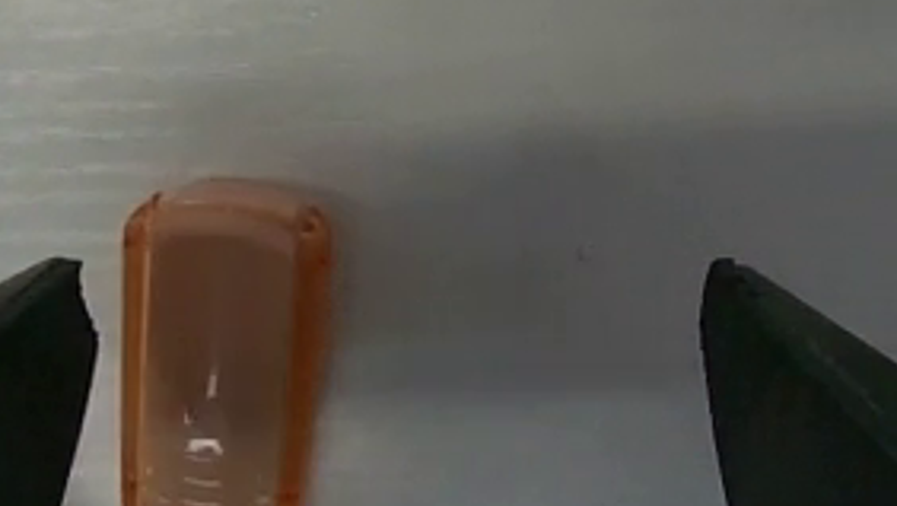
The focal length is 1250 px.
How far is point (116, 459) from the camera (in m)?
0.179
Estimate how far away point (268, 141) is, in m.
0.171
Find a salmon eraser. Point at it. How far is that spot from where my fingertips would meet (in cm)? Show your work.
Where the fingertips would meet: pixel (392, 298), depth ≈ 14.9 cm
Salmon eraser: pixel (224, 466), depth ≈ 16.6 cm
Ahead = object depth - fingertip depth = 16.6 - 14.9 = 1.7 cm
Right of the fingertips ≈ -2.3 cm
Down from the fingertips ≈ 2.4 cm
Straight-line distance = sqrt(ahead^2 + right^2 + down^2) = sqrt(1.7^2 + (-2.3)^2 + 2.4^2) = 3.7 cm
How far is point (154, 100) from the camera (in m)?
0.170
